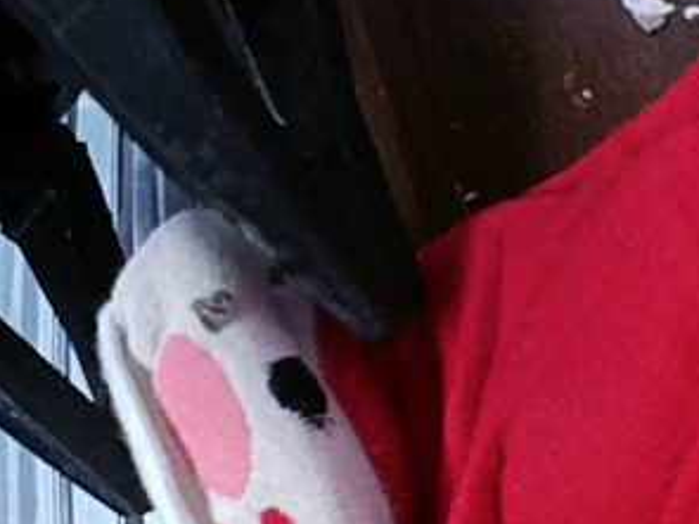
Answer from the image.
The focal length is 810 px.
Operator: So how far away from us is pixel (548,307) in this picture? [centimetres] Digits only.
Robot: 8.6
Operator: pixel (155,155) vs pixel (403,190), which is further away
Robot: pixel (403,190)
Operator: Along the viewing direction, how far away is pixel (145,202)? [centimetres] Digits only.
Robot: 17.2
Operator: I want to know how far pixel (264,152) is from pixel (403,190). [centimetres] Digits only.
Robot: 4.1
Operator: How much farther into the scene does pixel (541,34) lie than pixel (690,186)? [centimetres] Digits only.
Robot: 3.1
